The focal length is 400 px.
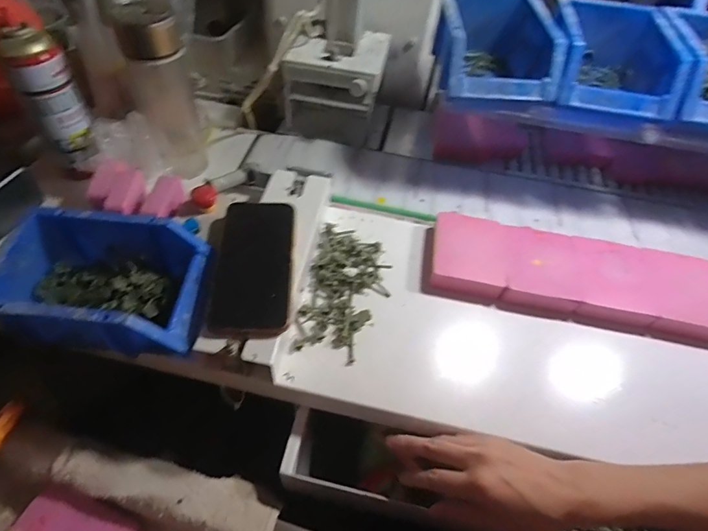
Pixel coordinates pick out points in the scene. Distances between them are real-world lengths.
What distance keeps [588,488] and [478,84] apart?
0.41 metres

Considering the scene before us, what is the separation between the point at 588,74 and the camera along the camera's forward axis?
0.56 meters

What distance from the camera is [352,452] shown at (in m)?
0.43

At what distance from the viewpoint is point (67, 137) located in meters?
0.48

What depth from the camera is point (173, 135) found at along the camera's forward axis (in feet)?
1.82

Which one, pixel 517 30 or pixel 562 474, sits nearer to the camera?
pixel 562 474

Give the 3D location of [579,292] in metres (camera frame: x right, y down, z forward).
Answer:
(0.239, 0.030, 0.444)

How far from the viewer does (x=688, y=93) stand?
45.7cm

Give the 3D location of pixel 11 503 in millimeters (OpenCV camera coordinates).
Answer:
(-347, 242, 382)

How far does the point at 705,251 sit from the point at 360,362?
653 mm

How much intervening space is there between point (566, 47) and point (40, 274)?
592 mm

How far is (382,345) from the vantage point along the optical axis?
0.94 m

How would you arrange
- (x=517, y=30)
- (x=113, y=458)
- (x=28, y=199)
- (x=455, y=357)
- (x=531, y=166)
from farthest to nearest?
(x=455, y=357)
(x=531, y=166)
(x=517, y=30)
(x=28, y=199)
(x=113, y=458)

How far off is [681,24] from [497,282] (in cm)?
35.1

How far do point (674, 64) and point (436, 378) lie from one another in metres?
0.70

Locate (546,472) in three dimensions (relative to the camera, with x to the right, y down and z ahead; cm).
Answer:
(15.0, 16.2, 31.6)

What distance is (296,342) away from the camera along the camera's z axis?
1.313 feet

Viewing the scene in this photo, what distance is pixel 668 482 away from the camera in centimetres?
30.0

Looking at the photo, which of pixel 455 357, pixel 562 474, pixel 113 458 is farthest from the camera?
pixel 455 357

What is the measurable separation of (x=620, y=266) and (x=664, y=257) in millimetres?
65

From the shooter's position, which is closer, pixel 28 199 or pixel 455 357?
pixel 28 199

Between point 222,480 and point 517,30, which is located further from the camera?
point 517,30

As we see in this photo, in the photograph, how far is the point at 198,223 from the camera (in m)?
0.44
